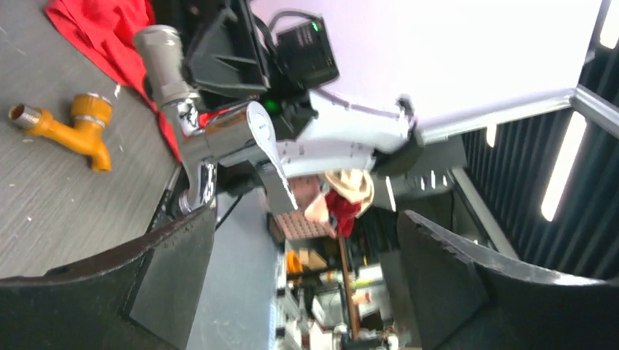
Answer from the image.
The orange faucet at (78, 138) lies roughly 30.5 centimeters from the fingertips.
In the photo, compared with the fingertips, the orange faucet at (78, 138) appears higher.
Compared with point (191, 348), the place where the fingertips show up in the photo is higher.
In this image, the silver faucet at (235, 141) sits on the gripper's left.
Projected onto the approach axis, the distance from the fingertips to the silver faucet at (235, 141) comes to 4.1 centimeters.
